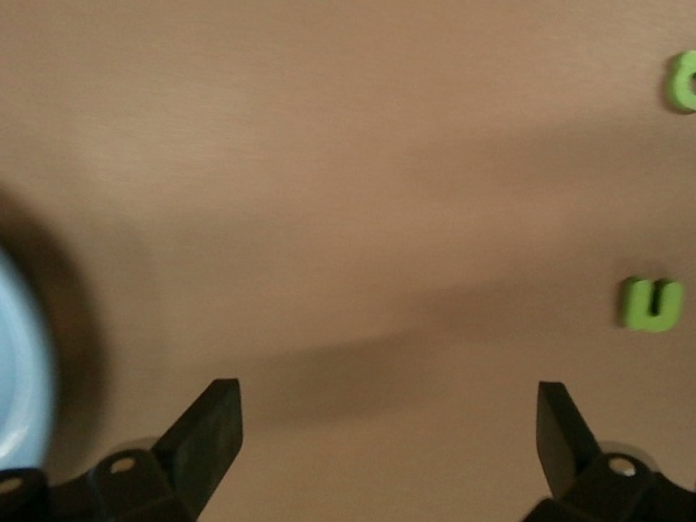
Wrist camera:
How far must I push the gripper forward so the fingertips line up with the blue plate located at (27,357)?
about 0.049 m

How far does the blue plate located at (27,357) sit to either side of the jaws?
left: 0.157 m

